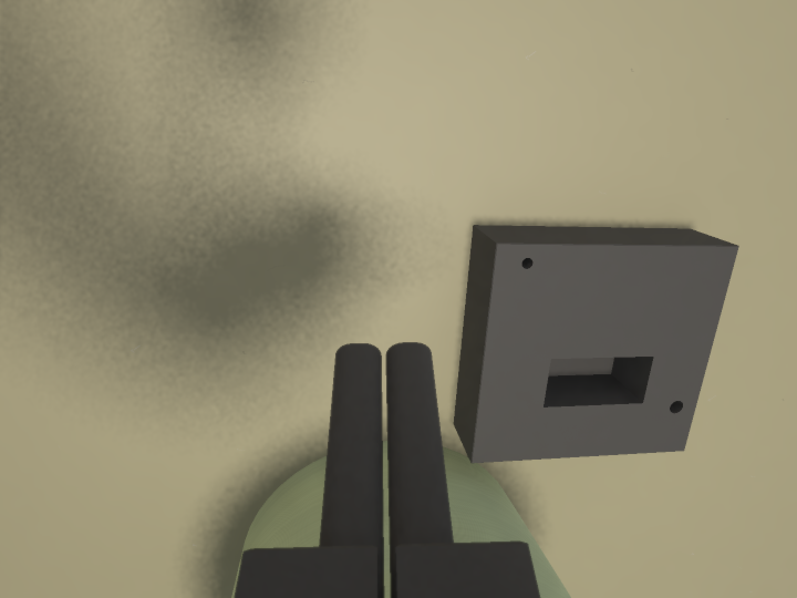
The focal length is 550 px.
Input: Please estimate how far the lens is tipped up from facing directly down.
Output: 22 degrees
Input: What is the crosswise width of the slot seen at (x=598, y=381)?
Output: 30 mm
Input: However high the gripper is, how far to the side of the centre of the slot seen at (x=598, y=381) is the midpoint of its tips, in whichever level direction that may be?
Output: 162 mm
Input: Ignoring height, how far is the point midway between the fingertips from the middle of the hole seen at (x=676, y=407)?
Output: 216 mm
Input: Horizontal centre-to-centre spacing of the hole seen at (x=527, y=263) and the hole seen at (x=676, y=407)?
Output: 135 mm
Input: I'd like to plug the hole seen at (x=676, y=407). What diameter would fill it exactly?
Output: 8 mm
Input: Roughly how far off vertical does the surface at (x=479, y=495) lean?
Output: 4 degrees
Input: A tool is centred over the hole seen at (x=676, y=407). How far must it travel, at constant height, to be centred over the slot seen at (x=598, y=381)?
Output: 55 mm
